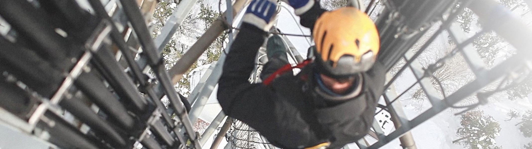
> Camera distance of the orange helmet, in m? A rough figure will do. Just the number.
1.6
> Which is closer: the surface at (322, 94), the surface at (95, 35)?
surface at (95, 35)
> Estimate how far from the lens the surface at (331, 92) is. (Unit: m) A rough figure will do. Just the number.
1.8
> Where along the depth axis is the surface at (79, 51), counting from the camera, in m? A rough figure will do. Just the number.
1.4
> need distance the orange helmet located at (345, 42) to the surface at (322, 94)
(Unit: m) A rough figure will do. Just the number.
0.3
